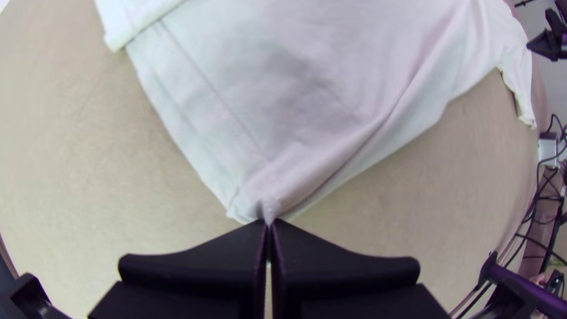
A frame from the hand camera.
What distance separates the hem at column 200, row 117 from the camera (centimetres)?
~12.1cm
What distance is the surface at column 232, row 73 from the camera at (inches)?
~4.8in
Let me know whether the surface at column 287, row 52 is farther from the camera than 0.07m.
yes
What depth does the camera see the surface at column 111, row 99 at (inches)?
~4.3in
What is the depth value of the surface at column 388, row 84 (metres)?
~0.137m
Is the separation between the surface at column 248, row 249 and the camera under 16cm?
yes
